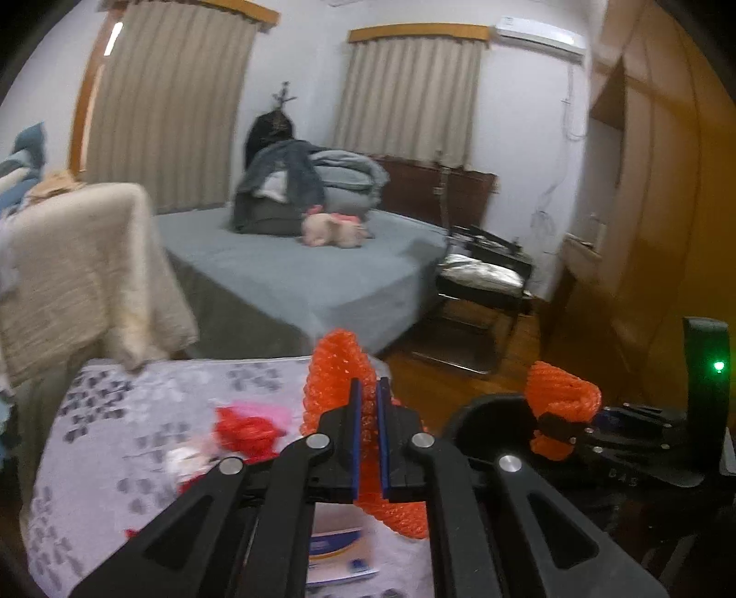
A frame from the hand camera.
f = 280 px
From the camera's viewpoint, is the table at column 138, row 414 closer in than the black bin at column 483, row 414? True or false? true
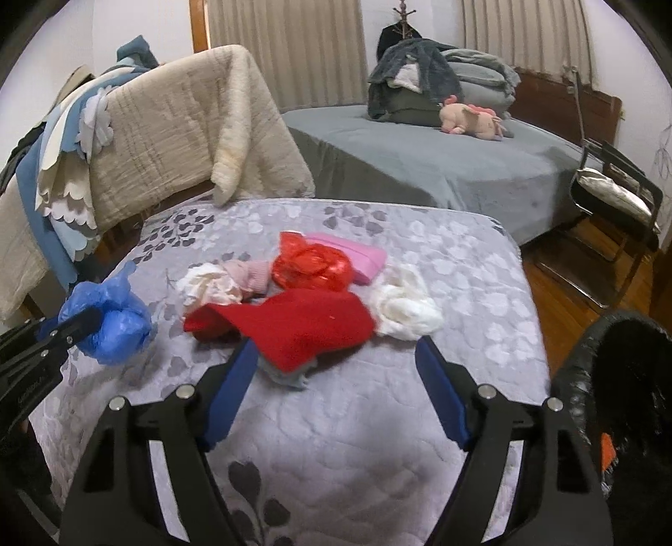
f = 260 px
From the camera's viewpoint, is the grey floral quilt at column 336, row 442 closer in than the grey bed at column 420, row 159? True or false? true
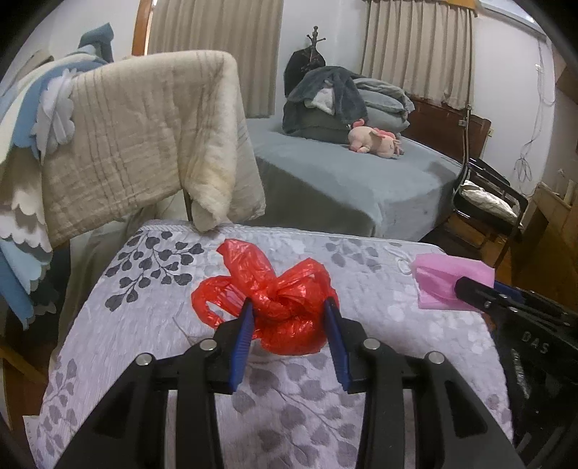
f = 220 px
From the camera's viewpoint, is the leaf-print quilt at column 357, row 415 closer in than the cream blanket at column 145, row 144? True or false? true
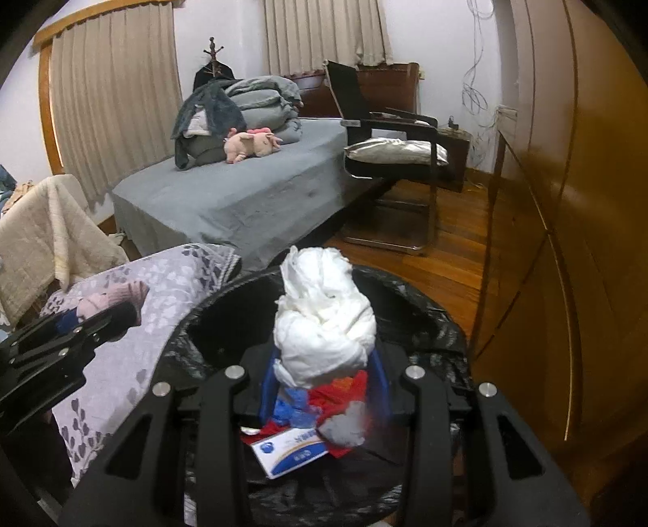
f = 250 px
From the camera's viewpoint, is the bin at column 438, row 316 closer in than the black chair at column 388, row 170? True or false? true
